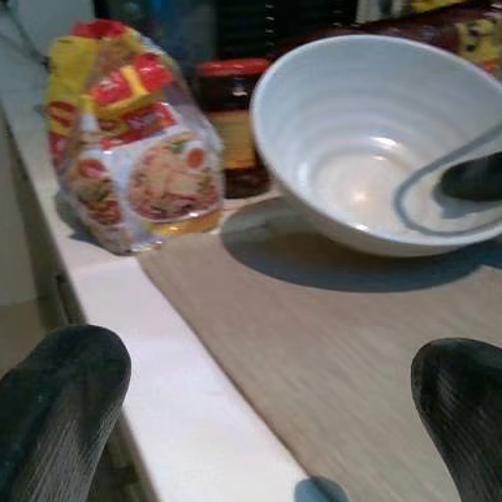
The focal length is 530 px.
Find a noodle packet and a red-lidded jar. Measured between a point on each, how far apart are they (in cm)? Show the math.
Noodle packet: pixel (135, 148), depth ≈ 34.3 cm
Red-lidded jar: pixel (225, 81), depth ≈ 41.2 cm
Difference across the image ≈ 9.4 cm
Depth difference = 41.2 - 34.3 = 6.9 cm
Total distance = sqrt(difference across the image^2 + depth difference^2) = sqrt(9.4^2 + 6.9^2) = 11.7 cm
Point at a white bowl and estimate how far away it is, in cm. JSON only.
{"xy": [363, 117], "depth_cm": 34.5}
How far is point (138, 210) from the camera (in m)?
0.348
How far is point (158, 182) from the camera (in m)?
0.350
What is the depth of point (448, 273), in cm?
29.1
